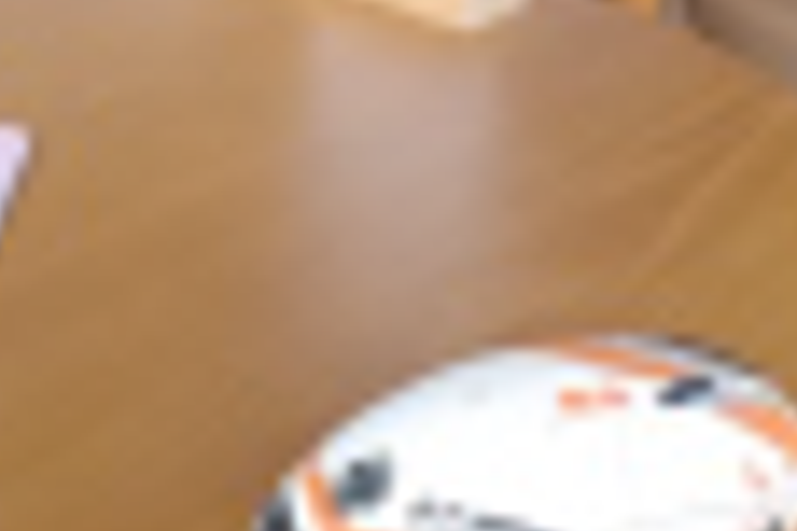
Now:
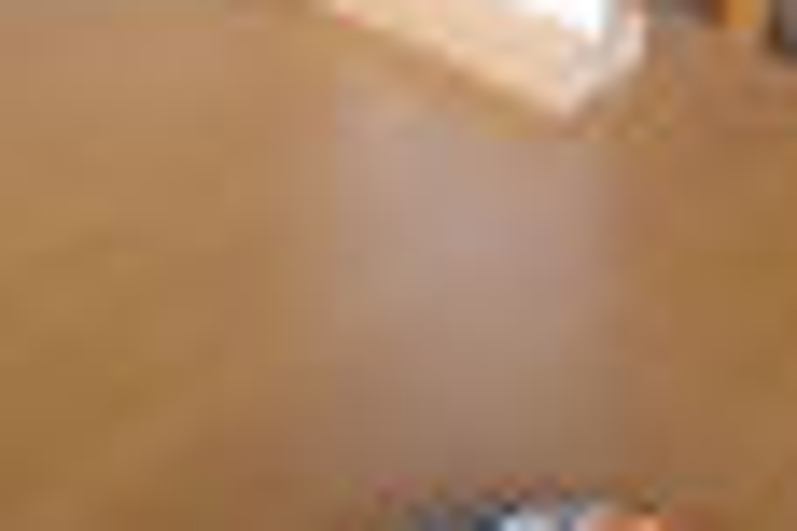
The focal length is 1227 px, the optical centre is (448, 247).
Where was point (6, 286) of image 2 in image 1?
[81, 117]
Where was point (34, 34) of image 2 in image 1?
out of view
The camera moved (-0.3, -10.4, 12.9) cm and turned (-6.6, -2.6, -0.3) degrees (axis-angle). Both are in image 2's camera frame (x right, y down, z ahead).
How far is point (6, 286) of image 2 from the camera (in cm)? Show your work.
Match in image 1: (81, 117)
Lens distortion: too large to triangulate
Depth by eye ≈ 28.8 cm
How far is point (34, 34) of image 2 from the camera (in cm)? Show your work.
Match in image 1: out of view, so can't triangulate
Depth by eye ≈ 38.1 cm
